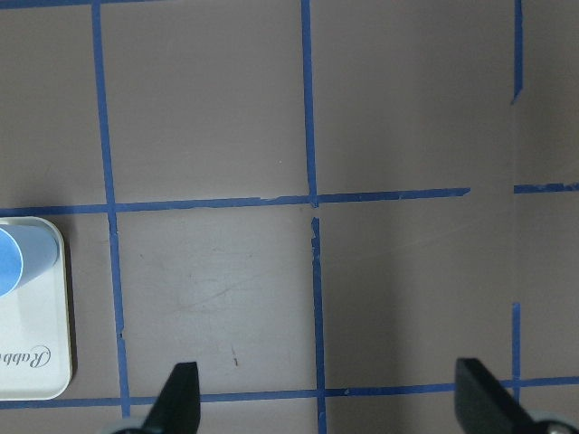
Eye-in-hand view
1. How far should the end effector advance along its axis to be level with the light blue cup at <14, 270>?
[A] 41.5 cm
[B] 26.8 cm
[B]
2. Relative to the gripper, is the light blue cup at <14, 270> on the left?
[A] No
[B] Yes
[B]
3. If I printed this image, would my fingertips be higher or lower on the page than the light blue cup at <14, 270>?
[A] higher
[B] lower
[B]
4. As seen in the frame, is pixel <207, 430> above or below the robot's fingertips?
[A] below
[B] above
[A]
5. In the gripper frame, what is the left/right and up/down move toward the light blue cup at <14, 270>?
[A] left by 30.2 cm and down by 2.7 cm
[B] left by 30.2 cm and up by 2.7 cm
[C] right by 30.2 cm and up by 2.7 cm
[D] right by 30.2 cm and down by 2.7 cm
[A]
